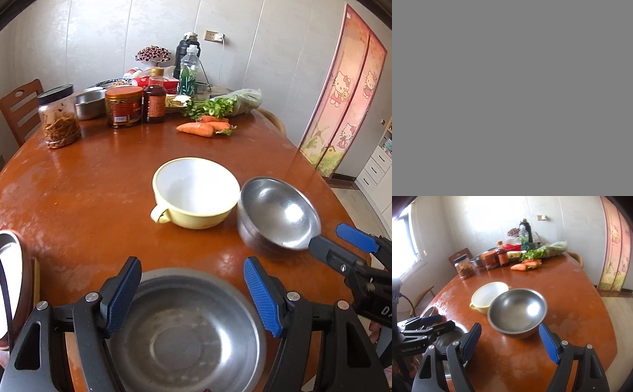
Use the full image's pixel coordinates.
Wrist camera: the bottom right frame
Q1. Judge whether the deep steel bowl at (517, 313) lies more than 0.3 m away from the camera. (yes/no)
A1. No

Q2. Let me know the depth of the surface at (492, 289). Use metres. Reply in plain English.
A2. From the lens, the surface at (492, 289) is about 0.303 m away.

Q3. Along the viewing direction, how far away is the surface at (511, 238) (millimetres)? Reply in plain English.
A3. Looking through the camera, the surface at (511, 238) is about 918 mm away.

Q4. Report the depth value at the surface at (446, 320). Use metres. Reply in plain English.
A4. The surface at (446, 320) sits 0.278 m from the camera.

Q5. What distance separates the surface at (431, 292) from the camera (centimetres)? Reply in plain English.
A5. The depth of the surface at (431, 292) is 82.2 cm.

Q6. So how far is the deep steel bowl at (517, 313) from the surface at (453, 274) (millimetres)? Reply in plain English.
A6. Measured point to point, the deep steel bowl at (517, 313) and the surface at (453, 274) are 1474 mm apart.

